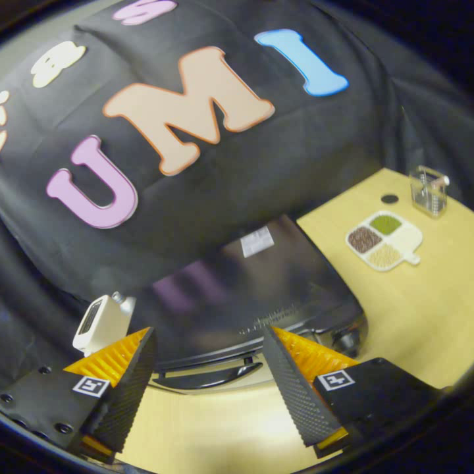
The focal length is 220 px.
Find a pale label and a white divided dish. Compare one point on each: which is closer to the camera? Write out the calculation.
Pale label: at (257, 241), depth ≈ 32.3 cm
White divided dish: at (384, 240), depth ≈ 36.5 cm
Comparison: 32.3 < 36.5
Closer: pale label
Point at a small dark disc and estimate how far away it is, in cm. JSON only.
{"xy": [389, 198], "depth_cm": 44.9}
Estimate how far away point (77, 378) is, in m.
0.06
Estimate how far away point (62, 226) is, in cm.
64.0
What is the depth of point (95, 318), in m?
0.50
